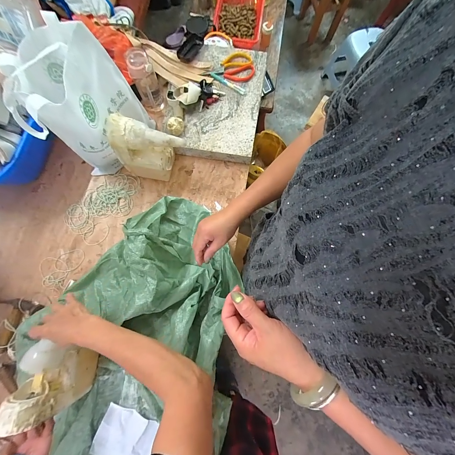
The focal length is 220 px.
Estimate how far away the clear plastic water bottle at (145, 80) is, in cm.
67.0
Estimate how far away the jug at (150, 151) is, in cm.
61.3
